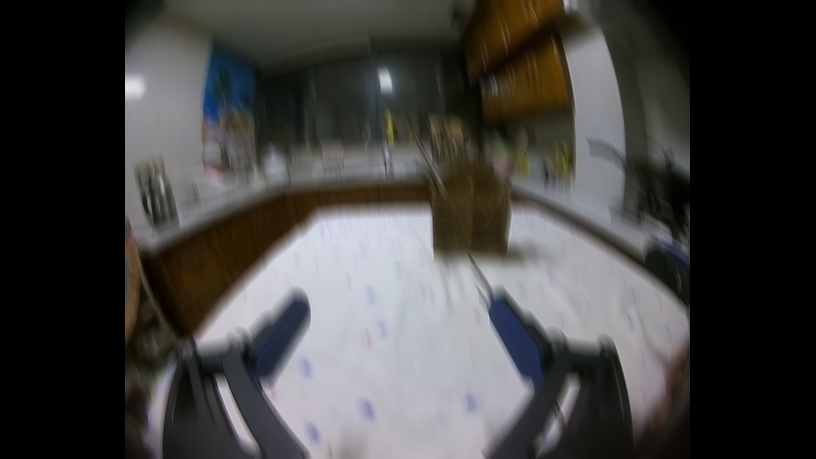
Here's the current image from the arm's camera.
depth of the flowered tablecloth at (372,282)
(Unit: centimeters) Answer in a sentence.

The depth is 32.3 centimeters.

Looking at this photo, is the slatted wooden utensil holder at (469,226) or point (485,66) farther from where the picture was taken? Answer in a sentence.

My answer is point (485,66).

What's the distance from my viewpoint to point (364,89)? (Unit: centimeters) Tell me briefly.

Approximately 180.7 centimeters.

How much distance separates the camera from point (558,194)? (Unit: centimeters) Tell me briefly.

Close to 71.5 centimeters.

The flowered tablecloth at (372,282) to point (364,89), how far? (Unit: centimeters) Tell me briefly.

Somewhere around 211.7 centimeters.

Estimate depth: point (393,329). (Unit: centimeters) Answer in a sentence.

Point (393,329) sits about 23.0 centimeters away.

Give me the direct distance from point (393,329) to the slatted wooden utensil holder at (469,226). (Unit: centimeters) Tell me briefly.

22.9 centimeters or so.

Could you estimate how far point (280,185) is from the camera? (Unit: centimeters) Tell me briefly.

139.4 centimeters.

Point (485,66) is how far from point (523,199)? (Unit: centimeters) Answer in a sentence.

It comes to 121.8 centimeters.

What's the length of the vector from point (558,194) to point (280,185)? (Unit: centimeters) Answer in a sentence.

It comes to 167.3 centimeters.

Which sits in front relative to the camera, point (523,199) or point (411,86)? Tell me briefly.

Point (523,199).

